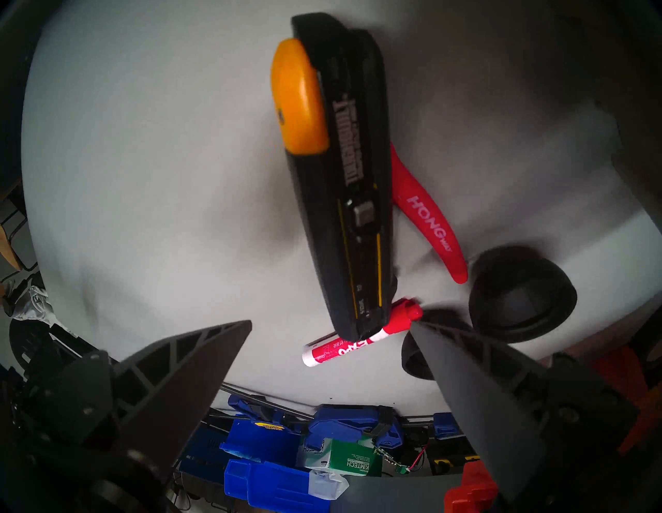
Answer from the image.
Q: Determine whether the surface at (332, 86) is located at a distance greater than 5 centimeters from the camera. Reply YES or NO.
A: YES
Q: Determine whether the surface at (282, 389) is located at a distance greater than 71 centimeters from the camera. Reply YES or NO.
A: NO
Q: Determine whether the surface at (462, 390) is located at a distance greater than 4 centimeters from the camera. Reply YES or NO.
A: YES
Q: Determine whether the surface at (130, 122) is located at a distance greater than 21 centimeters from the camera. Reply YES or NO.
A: NO
